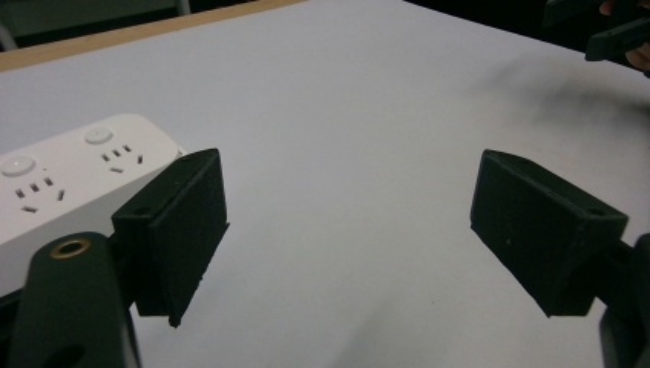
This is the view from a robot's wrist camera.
From the viewpoint of this photo, the spot at pixel [382, 157] is 27 cm away.
From the viewpoint of this photo, the spot at pixel [632, 129] is 34 cm away.
From the viewpoint of this photo, the spot at pixel [414, 252] is 20 cm away.
From the viewpoint of this photo, the spot at pixel [336, 190] is 24 cm away.
From the viewpoint of this photo, the spot at pixel [288, 218] is 21 cm away.
From the viewpoint of this photo, the spot at pixel [141, 29] is 45 cm away.
In camera coordinates, the spot at pixel [135, 253] has a depth of 7 cm.
The segment joining the spot at pixel [414, 252] and the spot at pixel [135, 253] has a length of 16 cm.
